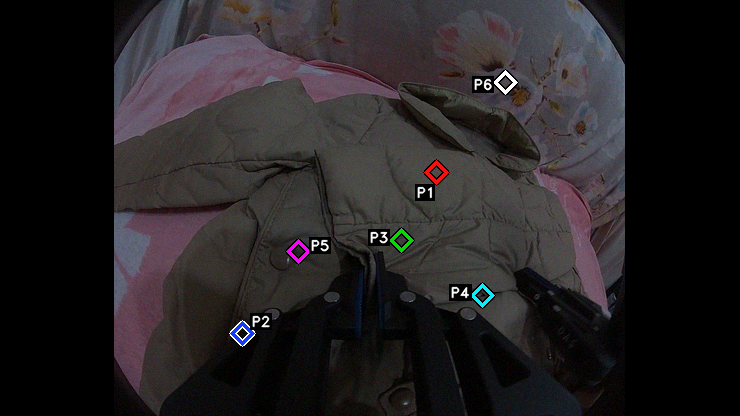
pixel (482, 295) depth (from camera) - 10.9 centimeters
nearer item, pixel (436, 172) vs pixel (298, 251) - pixel (298, 251)
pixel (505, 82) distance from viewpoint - 30.3 centimeters
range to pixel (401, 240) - 12.0 centimeters
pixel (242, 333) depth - 4.9 centimeters
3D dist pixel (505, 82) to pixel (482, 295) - 46.8 centimeters
